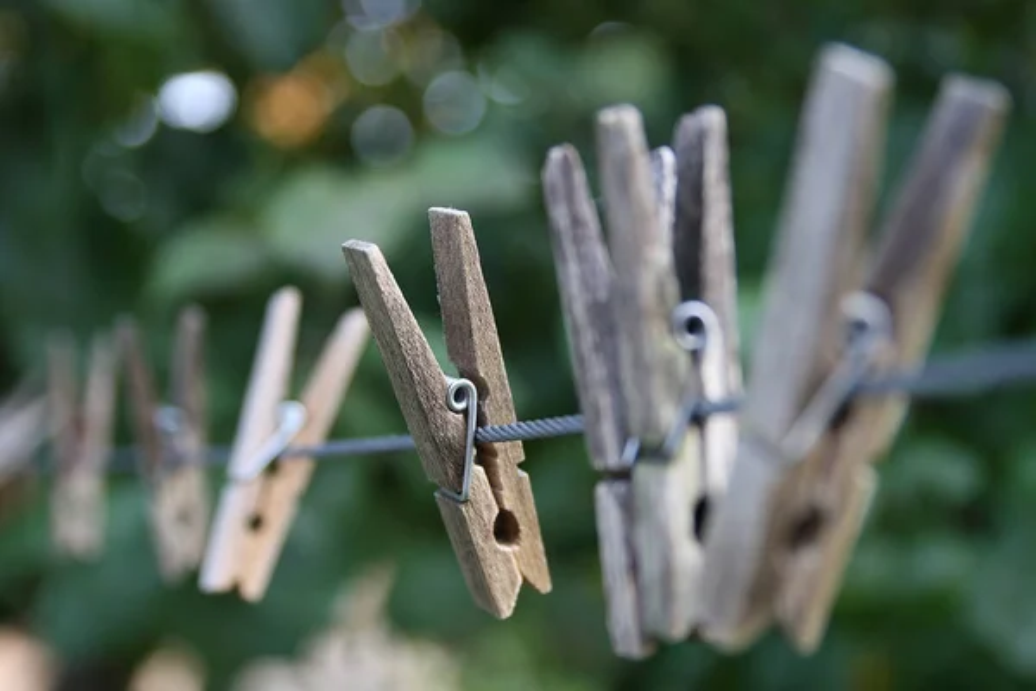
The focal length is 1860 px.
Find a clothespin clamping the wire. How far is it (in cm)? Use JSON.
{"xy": [838, 342], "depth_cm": 21.6}
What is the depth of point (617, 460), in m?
0.238
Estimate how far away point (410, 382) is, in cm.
23.8
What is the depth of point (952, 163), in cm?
20.5
